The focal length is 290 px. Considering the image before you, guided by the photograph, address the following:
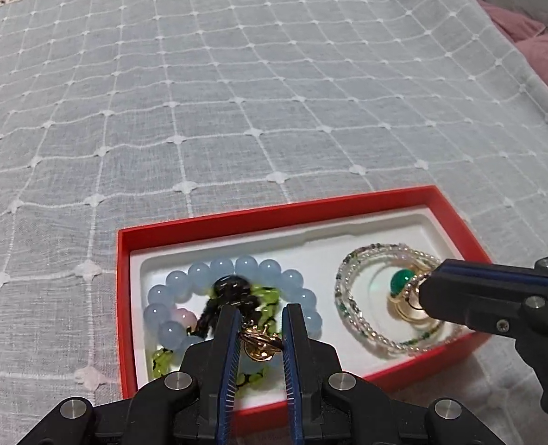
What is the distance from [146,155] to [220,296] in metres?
0.19

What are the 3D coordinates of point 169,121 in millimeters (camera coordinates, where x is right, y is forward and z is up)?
(-105, 317, 102)

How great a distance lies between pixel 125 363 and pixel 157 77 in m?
0.36

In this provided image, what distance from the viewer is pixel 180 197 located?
0.793 ft

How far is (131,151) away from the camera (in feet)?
0.91

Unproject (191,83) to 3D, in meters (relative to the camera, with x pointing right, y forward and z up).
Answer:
(-0.100, 0.373, 0.168)

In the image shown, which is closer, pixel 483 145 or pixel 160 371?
pixel 160 371

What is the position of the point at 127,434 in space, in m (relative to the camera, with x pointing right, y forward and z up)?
(-0.031, 0.056, -0.045)

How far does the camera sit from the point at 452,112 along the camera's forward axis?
15.71 inches

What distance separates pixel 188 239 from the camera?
0.16 meters

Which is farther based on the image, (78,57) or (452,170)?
(78,57)

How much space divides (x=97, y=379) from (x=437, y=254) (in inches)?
7.50

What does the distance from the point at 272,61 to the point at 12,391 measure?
46.0 cm

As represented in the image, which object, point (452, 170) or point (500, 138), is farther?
point (500, 138)

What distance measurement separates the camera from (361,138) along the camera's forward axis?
327mm

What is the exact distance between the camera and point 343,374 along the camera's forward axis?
7.8 centimetres

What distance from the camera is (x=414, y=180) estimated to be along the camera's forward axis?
28.6cm

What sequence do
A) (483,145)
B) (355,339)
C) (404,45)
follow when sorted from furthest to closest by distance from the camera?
(404,45), (483,145), (355,339)

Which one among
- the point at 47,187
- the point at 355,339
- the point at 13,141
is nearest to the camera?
the point at 355,339

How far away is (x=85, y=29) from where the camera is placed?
42.6cm

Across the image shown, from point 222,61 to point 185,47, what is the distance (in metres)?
0.07

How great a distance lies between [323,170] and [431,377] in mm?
185

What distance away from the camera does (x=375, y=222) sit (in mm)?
177
